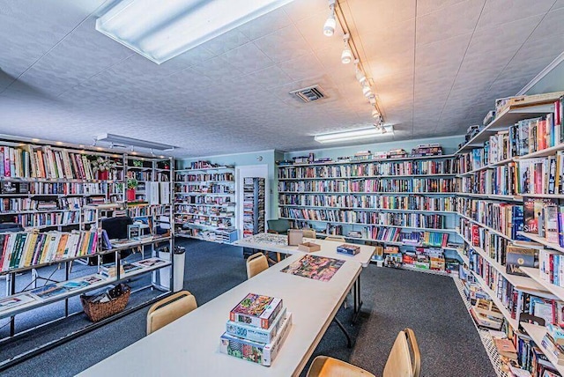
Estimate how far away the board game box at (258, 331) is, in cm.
113.2
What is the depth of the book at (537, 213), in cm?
173.2
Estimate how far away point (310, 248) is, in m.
2.941
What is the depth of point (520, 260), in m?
1.874
